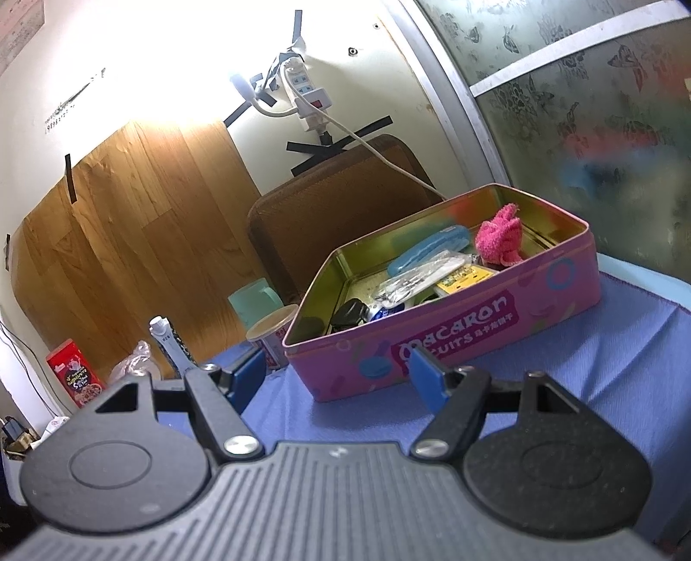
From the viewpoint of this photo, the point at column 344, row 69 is 0.563 m away.
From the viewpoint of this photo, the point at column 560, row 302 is 0.214 m away.
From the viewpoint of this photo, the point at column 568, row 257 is 0.200 m away.
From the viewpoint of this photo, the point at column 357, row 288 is 0.519 m away.
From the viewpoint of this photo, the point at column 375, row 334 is 0.250 m away.
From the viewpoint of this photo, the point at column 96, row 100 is 0.503 m away.
